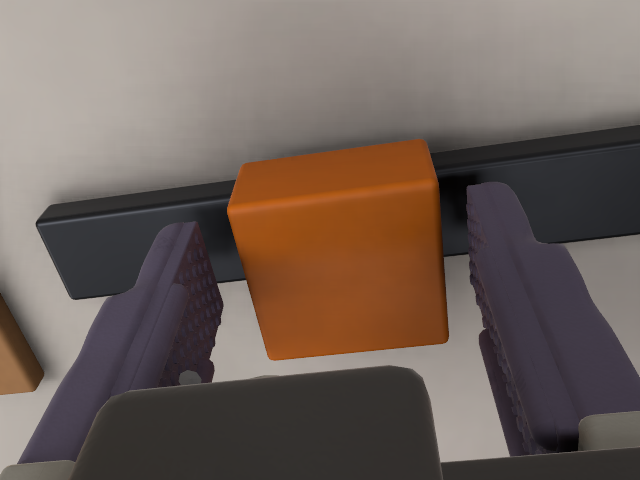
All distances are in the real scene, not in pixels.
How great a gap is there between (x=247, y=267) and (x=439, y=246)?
0.155 ft

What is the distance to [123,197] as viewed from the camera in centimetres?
18.1

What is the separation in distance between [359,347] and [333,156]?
51 millimetres

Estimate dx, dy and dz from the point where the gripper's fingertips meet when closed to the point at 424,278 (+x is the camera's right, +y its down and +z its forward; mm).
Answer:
(22, 7, -7)

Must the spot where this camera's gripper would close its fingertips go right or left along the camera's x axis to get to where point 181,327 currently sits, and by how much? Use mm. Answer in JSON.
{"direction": "left", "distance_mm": 35}

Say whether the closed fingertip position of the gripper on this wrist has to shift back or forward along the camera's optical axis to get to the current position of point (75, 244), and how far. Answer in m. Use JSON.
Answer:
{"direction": "forward", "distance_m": 0.022}

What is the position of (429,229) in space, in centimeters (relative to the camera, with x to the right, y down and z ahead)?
(2.6, -0.2, 14.3)

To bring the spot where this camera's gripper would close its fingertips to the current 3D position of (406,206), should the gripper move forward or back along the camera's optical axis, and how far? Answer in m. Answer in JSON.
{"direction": "back", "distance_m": 0.018}

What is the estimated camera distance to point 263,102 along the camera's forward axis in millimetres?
169

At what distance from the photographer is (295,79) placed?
0.165 meters

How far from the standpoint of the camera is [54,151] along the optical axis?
179 millimetres

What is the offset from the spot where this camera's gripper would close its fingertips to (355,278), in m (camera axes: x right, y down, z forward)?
(0.004, 0.007, -0.006)

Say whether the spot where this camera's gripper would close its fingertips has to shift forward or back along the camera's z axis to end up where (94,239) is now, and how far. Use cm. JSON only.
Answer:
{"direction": "forward", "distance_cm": 2.1}

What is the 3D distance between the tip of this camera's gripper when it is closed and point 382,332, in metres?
0.025

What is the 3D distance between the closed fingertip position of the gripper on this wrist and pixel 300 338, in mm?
26

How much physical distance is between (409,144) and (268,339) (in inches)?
2.50

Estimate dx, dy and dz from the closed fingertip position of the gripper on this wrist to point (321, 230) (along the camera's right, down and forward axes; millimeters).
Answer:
(-4, -5, -14)

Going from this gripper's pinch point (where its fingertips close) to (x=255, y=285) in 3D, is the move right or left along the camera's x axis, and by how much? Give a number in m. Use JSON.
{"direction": "left", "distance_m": 0.021}

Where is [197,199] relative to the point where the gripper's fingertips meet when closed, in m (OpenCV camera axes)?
(-0.039, -0.014, 0.014)

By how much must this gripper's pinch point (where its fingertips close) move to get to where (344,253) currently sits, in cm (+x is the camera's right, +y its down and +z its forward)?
(0.2, 0.1, -1.0)
